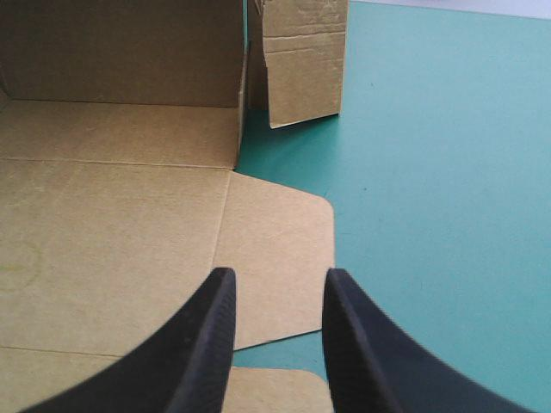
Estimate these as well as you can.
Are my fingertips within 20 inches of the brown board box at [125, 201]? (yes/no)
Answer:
yes
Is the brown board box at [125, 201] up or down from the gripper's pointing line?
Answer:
down
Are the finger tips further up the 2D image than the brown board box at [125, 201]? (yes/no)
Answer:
no
